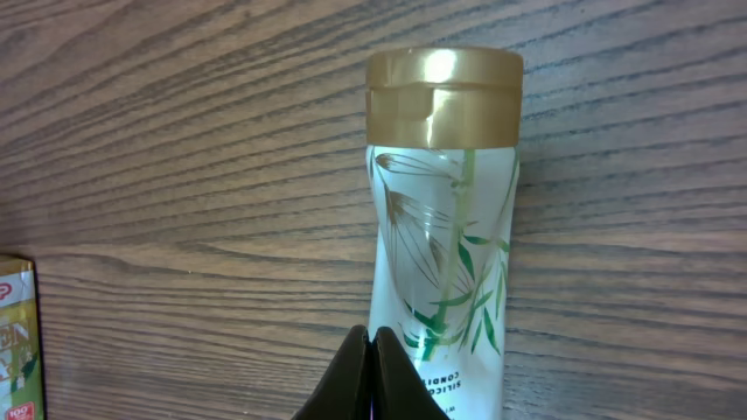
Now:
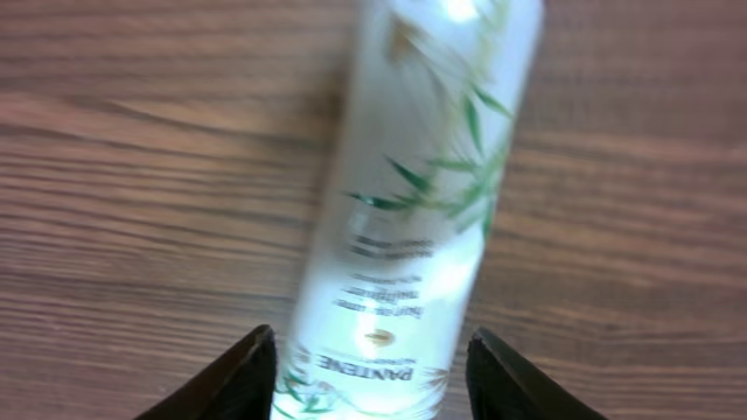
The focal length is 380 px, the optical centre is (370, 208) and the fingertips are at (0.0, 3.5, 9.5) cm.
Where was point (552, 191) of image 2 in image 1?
[580, 289]
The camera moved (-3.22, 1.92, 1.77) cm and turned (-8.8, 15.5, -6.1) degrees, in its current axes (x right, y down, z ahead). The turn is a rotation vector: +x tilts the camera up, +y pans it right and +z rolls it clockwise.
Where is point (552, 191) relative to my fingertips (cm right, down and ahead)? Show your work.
In image 1: (580, 289)
Lens distortion: small
Corrected for the turn = (580, 289) rotated by (8.8, -15.5, 6.1) degrees = (452, 238)
Disparity in x = 452 − 552 = -100 px
Pixels from centre = 452 − 370 = 82 px
Depth = (focal length × move right − pixels from centre × move ahead) / disparity = (380 × (-3.22) − 82 × 1.77) / (-100) = (-1223.6 − 145.14) / (-100) = -1368.74 / (-100) = 13.7 cm
Right of the camera = (x − centre x) × depth / focal length = (552 − 370) × 13.7 / 380 = 6.6 cm
Down from the camera = (y − centre y) × depth / focal length = (191 − 208) × 13.7 / 380 = -0.6 cm
From the fingertips = (right, down, depth) − fingertips = (6.6, -0.6, 13.7) − (0.0, 3.5, 9.5) = (6.6, -4.1, 4.2) cm
Between the fingers? no
